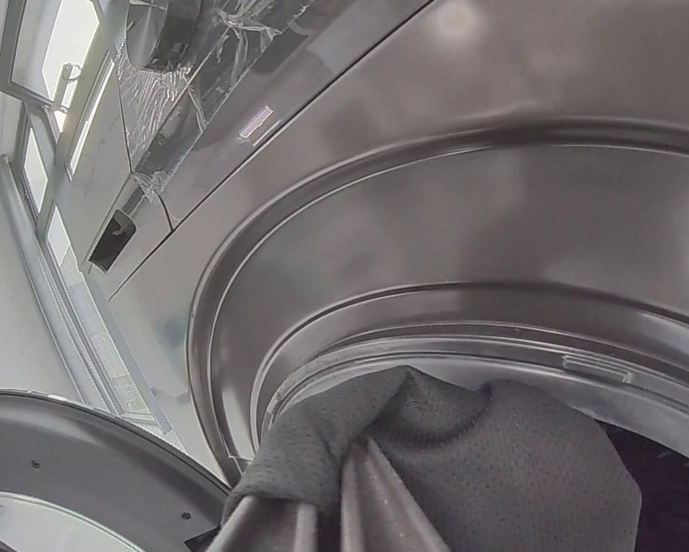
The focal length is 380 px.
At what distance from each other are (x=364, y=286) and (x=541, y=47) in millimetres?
103

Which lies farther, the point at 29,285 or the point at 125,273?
the point at 29,285

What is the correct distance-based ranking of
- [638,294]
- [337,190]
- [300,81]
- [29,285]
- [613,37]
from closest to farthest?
[613,37] → [638,294] → [300,81] → [337,190] → [29,285]

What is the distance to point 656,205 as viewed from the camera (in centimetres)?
8.1

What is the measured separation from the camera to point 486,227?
0.112 meters

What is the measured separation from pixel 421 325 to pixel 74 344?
11.573 ft

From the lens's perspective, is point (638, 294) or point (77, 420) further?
point (77, 420)

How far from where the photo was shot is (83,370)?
2.803 m

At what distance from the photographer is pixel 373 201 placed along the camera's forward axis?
0.130 metres

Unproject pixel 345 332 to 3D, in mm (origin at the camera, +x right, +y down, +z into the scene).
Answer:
(1, 25, 167)

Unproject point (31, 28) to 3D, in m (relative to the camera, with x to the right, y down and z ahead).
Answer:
(-1.916, -1.464, 1.553)

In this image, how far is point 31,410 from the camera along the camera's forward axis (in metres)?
0.240

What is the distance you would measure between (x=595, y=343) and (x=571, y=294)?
0.055 ft

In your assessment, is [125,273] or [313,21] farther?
[125,273]

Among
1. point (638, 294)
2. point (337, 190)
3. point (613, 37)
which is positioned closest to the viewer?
point (613, 37)

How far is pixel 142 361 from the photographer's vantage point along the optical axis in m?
0.316

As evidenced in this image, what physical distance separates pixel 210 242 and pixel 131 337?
7.69 inches

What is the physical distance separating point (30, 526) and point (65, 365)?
11.067 feet

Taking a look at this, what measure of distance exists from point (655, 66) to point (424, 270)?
0.299 feet

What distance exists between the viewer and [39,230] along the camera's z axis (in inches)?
104.55

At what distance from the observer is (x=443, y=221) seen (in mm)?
120

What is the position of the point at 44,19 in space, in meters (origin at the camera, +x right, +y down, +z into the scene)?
(-1.819, -1.509, 1.548)

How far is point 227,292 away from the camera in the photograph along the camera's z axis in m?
0.207
